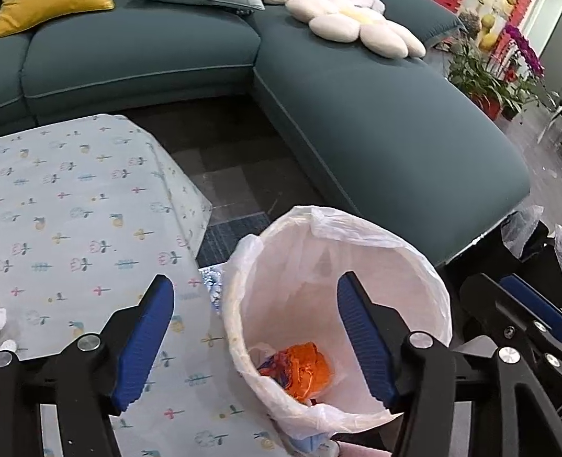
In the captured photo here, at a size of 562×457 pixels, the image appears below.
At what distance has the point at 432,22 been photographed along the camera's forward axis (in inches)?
43.65

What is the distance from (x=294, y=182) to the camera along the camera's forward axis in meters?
1.06

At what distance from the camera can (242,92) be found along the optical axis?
98.7 cm

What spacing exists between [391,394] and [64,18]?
108.1 centimetres

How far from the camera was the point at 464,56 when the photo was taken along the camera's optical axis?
55.63 inches

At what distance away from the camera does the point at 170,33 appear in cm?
72.1

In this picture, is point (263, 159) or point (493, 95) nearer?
point (263, 159)

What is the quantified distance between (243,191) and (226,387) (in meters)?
0.78

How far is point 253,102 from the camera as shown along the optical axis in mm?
1251

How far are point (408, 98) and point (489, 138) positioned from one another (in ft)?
1.01

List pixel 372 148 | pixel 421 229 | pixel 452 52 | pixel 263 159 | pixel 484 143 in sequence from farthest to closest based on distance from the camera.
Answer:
1. pixel 452 52
2. pixel 263 159
3. pixel 484 143
4. pixel 372 148
5. pixel 421 229

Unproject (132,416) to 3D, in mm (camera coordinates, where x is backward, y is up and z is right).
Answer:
(-223, -167, -122)

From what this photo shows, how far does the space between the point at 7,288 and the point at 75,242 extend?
97mm

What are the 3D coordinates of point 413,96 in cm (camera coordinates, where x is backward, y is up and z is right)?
(-76.2, 34.1, 36.2)

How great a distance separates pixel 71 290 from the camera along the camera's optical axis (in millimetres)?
268

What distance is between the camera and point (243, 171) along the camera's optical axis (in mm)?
1038

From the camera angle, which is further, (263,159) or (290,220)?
(263,159)

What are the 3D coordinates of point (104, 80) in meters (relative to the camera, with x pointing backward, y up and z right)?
(-0.674, 0.371, -0.449)

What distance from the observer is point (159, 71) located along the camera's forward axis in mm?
745

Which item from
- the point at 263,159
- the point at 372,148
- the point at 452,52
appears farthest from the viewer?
the point at 452,52

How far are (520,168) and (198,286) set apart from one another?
1033 millimetres

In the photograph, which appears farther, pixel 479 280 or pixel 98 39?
pixel 98 39

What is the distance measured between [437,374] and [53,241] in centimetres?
36.1
